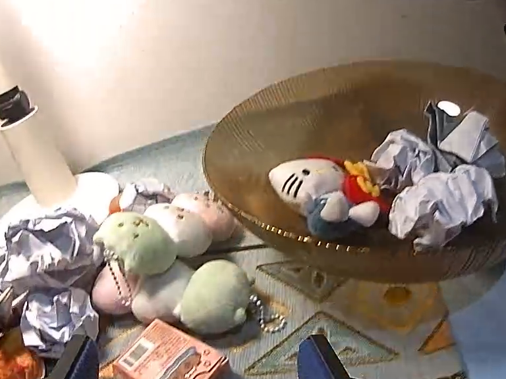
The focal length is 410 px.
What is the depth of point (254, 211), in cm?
27.9
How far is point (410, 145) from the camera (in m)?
0.260
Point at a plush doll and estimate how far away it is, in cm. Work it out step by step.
Position in the image: (130, 237)
Endpoints: (108, 216), (166, 269)
Size in the image = √((166 - 108)² + (269 - 216)²) = 79 px
Real size ≈ 5.0 cm
Distance = focal length × real size / size in the image = 410 × 5.0 / 79 = 25.9 cm
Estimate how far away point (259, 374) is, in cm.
21.8
